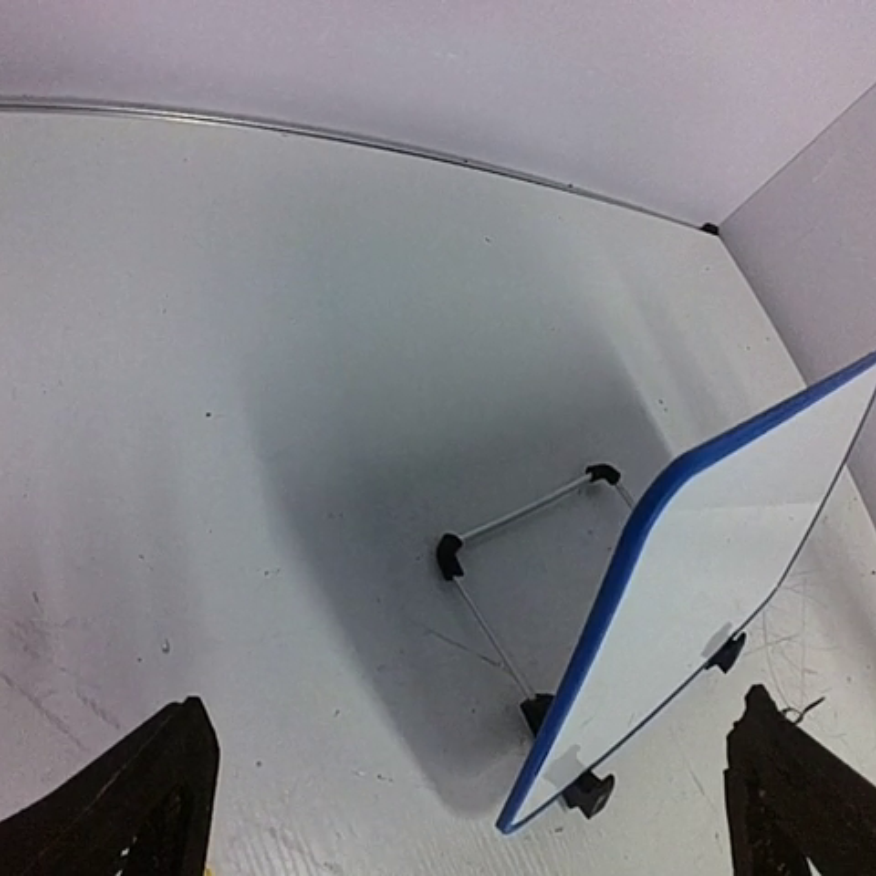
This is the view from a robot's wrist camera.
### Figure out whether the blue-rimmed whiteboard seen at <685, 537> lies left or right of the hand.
right

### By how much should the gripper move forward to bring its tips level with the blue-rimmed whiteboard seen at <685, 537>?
around 3.4 inches

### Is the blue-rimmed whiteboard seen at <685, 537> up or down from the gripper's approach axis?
down

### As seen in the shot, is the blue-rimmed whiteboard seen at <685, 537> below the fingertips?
no

